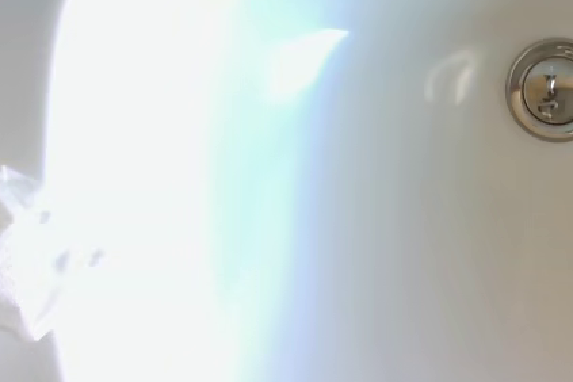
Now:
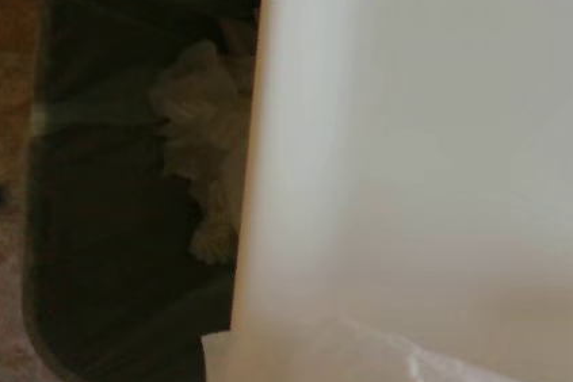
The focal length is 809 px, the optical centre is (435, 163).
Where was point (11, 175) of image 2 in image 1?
out of view
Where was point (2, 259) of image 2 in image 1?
out of view
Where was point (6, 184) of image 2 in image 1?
out of view
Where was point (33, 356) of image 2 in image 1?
out of view
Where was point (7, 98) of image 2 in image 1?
out of view
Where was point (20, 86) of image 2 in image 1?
out of view
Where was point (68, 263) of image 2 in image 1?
out of view
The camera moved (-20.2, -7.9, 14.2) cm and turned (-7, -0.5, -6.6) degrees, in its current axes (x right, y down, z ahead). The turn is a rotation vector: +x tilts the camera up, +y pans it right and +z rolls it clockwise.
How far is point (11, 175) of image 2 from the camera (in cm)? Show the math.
Match in image 1: out of view, so can't triangulate
Estimated depth ≈ 98.5 cm
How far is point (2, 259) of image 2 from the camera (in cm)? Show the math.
Match in image 1: out of view, so can't triangulate
Estimated depth ≈ 99.3 cm
